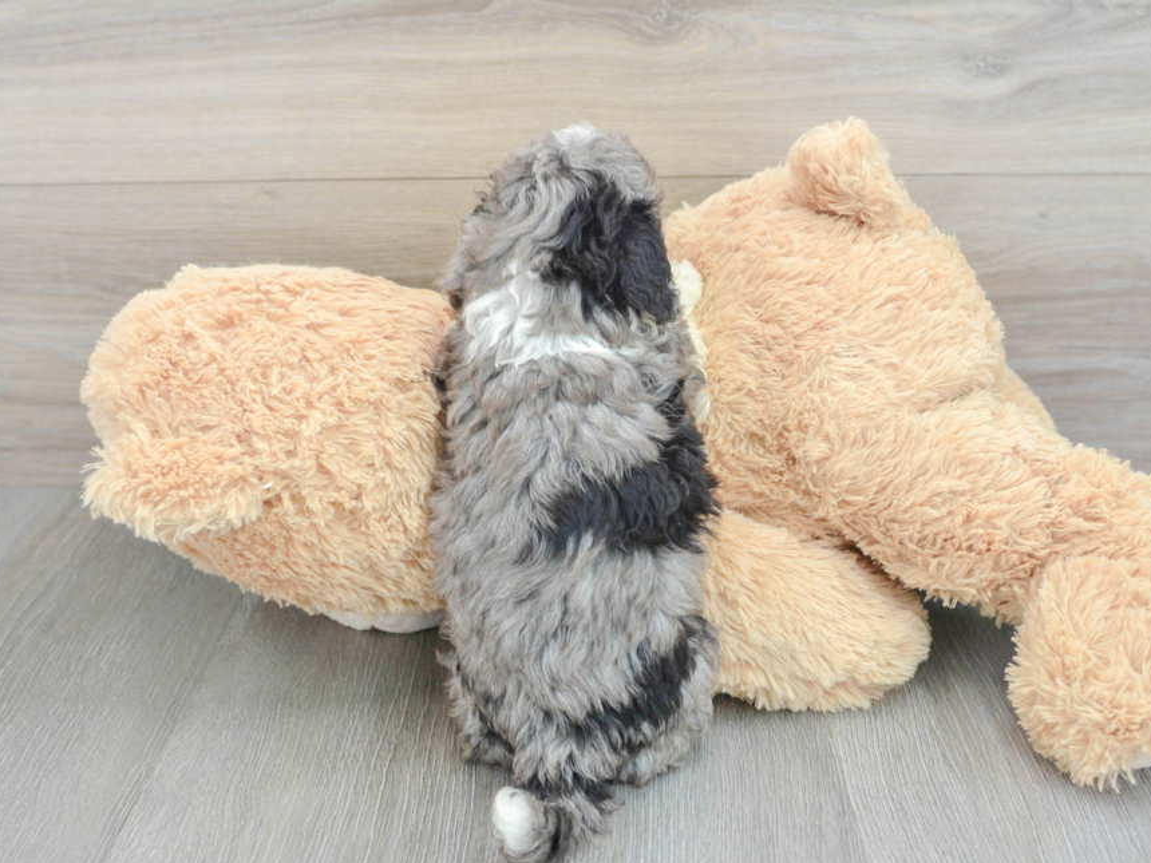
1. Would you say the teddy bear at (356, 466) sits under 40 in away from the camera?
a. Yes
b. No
a. Yes
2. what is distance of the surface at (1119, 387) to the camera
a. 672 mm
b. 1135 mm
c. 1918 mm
a. 672 mm
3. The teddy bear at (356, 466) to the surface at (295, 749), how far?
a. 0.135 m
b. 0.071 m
a. 0.135 m
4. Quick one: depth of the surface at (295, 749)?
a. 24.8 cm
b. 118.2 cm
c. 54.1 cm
c. 54.1 cm
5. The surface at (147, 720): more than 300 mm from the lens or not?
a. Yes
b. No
a. Yes
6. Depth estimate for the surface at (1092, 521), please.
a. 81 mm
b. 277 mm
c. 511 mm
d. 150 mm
c. 511 mm
